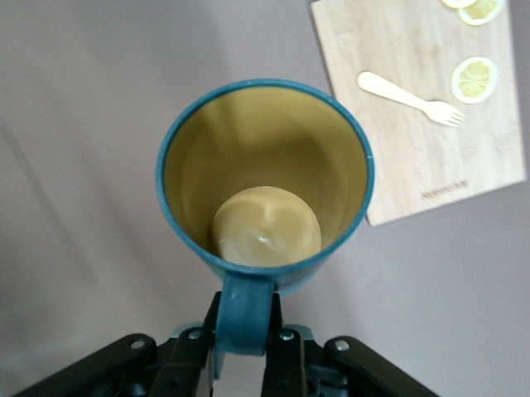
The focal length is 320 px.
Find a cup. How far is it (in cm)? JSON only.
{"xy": [260, 134], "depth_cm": 16.4}
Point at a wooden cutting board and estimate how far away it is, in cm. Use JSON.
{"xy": [433, 165], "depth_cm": 47.4}
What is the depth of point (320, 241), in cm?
20.4
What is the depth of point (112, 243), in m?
0.534
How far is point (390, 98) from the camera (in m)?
0.440
